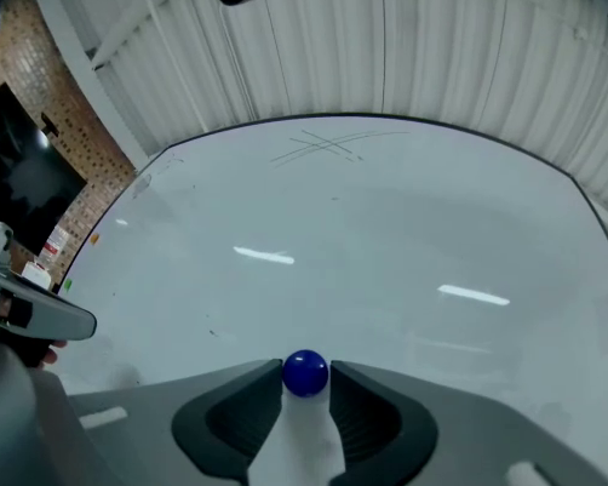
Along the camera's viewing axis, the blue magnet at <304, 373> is 0.09 m out.
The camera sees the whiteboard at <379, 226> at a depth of 0.16 m.
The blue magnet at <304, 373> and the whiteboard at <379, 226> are 0.13 m apart.
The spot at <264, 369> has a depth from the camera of 0.08 m.
